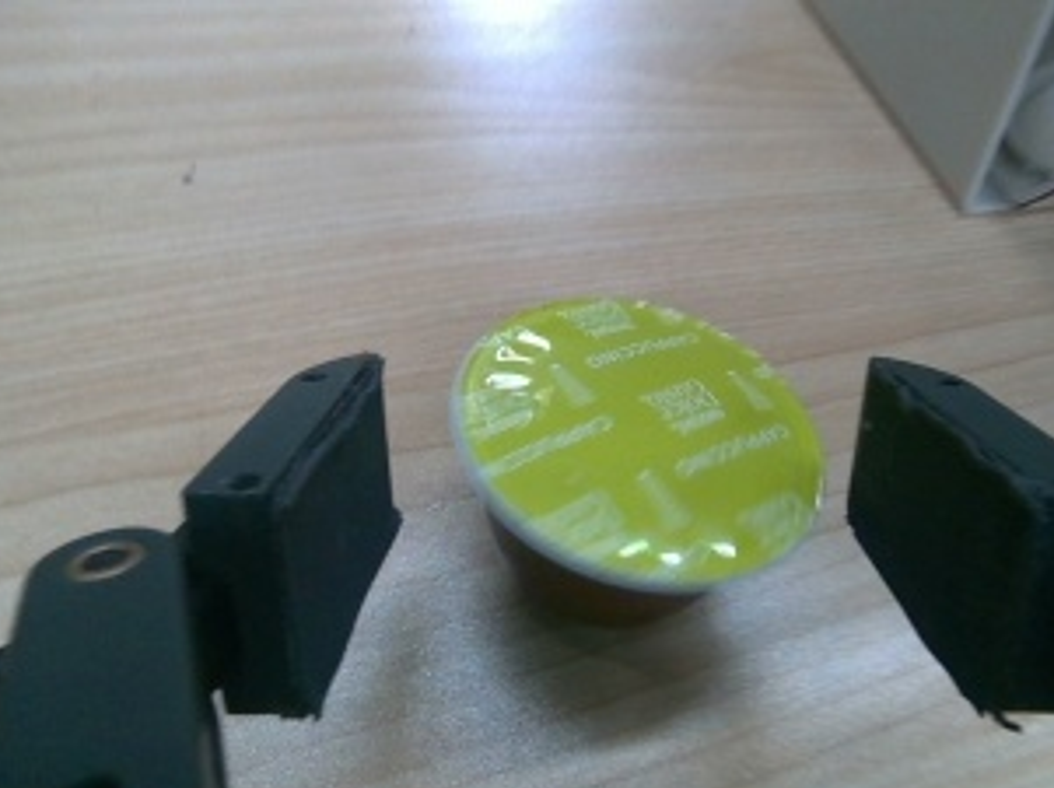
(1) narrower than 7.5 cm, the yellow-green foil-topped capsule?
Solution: yes
